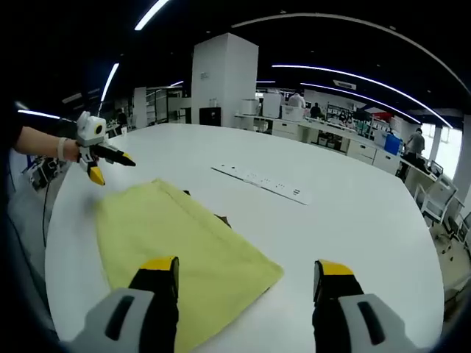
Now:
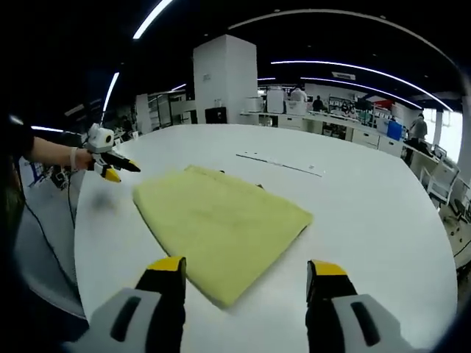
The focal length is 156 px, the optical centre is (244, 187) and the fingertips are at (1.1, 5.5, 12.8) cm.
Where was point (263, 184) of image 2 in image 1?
[229, 215]
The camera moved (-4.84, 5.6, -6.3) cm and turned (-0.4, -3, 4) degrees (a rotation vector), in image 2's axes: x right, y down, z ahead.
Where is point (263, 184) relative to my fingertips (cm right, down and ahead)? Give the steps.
Match in image 1: (229, 215)
Lens distortion: small
With the camera's turn undone = (229, 215) rotated by (0.4, 3, -4) degrees = (239, 214)
Parallax in y = 214 − 184 = 30 px
Pixels from centre = 214 − 187 = 27 px
Depth = (focal length × move down − pixels from centre × move ahead) ÷ parallax = (156 × 5.6 − 27 × (-6.3)) ÷ 30 = (873.6 − (-170.1)) ÷ 30 = 1043.7 ÷ 30 = 34.8 cm
Right of the camera ≈ 4.4 cm
Down from the camera ≈ -0.8 cm
From the fingertips = (right, down, depth) − fingertips = (4.4, -0.8, 34.8) − (1.1, 5.5, 12.8) = (3.3, -6.3, 22.0) cm
Would closing now pinch that exact spot? no
